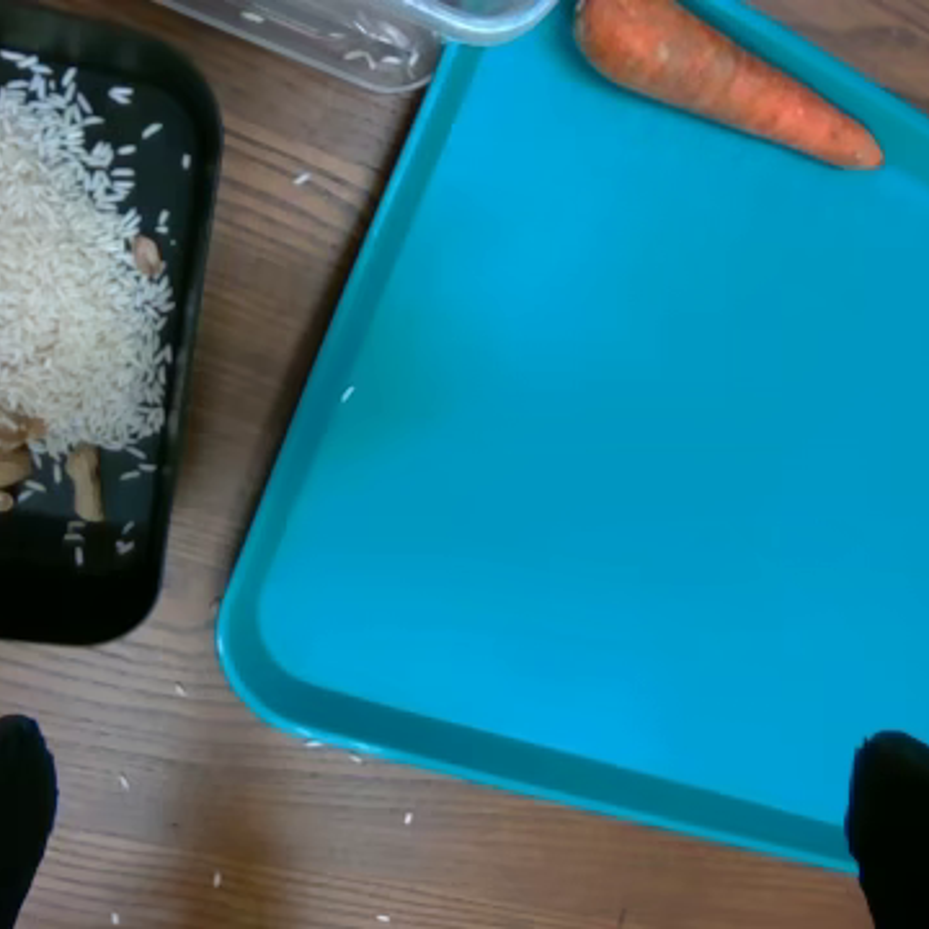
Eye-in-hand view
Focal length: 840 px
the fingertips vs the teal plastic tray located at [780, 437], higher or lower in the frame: Lower.
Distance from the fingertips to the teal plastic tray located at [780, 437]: 282 mm.
